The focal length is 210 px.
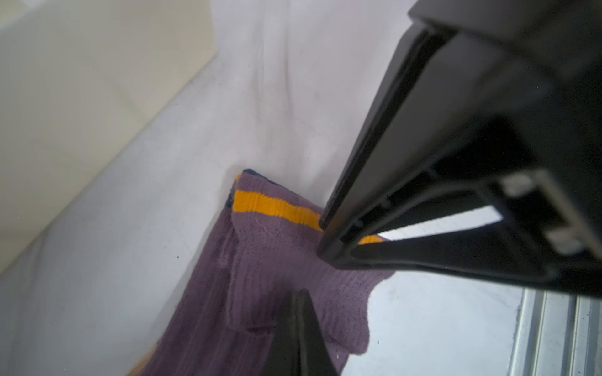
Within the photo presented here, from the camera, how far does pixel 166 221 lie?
0.117 metres

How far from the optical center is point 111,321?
0.102 m

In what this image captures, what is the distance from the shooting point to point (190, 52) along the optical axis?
129 mm

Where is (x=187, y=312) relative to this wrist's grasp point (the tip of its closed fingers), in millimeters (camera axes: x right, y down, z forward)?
(-55, 11, 13)

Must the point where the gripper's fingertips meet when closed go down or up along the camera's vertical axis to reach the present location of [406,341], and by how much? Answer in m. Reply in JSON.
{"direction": "down", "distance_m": 0.040}

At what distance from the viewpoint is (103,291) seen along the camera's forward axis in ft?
0.342

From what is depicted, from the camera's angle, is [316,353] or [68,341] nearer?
[316,353]

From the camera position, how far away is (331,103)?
0.158 metres

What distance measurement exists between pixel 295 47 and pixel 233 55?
4.8 centimetres

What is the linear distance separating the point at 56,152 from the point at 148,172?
0.117ft

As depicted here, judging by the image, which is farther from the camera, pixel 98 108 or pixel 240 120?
pixel 240 120

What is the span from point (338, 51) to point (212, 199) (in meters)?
0.144

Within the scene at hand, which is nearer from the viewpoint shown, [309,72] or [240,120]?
[240,120]

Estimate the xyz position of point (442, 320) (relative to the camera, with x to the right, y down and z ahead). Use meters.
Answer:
(0.094, 0.084, 0.137)

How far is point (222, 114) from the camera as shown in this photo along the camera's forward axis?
138 millimetres

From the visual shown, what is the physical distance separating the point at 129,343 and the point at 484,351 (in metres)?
0.210

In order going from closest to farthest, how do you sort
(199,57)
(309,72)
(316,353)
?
(316,353)
(199,57)
(309,72)

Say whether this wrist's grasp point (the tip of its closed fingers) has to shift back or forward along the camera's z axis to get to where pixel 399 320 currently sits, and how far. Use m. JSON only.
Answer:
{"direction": "forward", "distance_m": 0.037}

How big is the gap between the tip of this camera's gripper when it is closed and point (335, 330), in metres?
0.035

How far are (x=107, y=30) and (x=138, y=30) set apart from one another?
0.015 metres

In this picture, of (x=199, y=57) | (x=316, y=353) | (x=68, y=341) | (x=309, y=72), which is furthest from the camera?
(x=309, y=72)

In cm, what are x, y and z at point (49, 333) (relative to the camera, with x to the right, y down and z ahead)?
(-11.4, 6.5, 9.7)

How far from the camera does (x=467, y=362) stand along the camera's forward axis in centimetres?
13.4

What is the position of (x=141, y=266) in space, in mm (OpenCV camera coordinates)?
(-82, 40, 110)

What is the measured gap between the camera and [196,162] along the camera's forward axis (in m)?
0.127

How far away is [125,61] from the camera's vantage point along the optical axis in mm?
99
